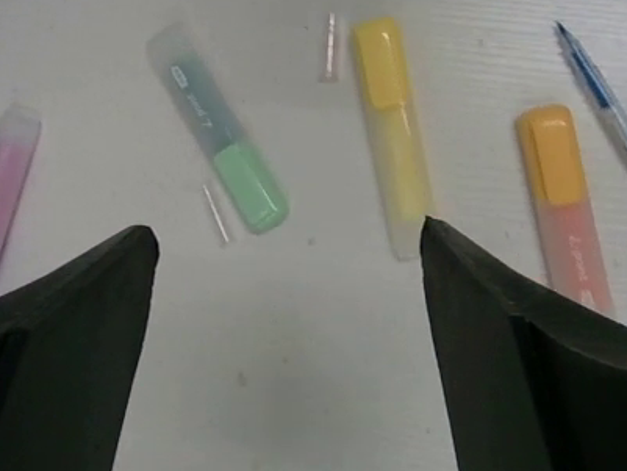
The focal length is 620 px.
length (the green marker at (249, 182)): 12.1 cm
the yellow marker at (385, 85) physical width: 2.3 cm
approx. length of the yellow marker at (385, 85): 11.5 cm
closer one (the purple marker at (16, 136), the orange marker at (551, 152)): the orange marker
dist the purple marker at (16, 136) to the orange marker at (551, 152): 28.5 cm
